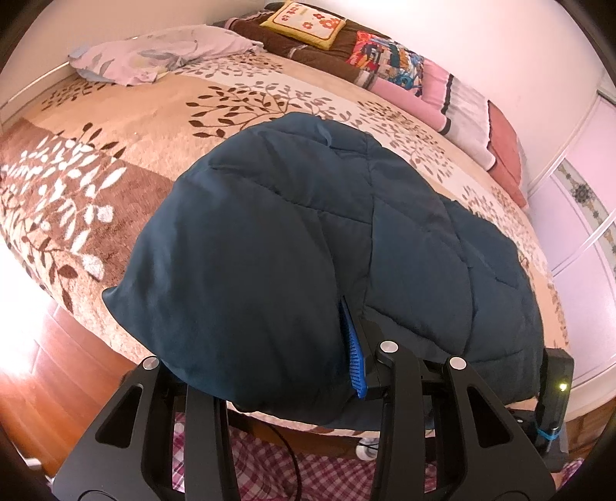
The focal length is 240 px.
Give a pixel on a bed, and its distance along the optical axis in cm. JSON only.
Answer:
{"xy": [135, 127], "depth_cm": 24.4}

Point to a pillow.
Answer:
(162, 52)

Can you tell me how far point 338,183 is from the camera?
0.187m

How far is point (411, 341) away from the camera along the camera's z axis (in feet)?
0.515

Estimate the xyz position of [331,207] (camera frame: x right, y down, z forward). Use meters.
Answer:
(0.020, -0.030, 0.176)

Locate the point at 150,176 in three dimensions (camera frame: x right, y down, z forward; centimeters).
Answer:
(-17.0, -7.8, 21.2)

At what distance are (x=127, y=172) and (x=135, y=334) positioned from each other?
0.229 m

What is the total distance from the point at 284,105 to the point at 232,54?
469 mm

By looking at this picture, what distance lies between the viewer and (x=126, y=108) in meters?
0.261

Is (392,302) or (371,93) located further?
(371,93)

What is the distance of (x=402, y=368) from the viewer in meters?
0.069

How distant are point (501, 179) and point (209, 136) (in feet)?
4.214

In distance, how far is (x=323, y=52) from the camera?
76.9 centimetres

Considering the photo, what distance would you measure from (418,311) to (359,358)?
113 mm

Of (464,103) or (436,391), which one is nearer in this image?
(436,391)

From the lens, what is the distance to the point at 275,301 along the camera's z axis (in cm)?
9.1

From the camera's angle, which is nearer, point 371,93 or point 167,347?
point 167,347

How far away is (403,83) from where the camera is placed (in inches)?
30.89

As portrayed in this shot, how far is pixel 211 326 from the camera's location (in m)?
0.071
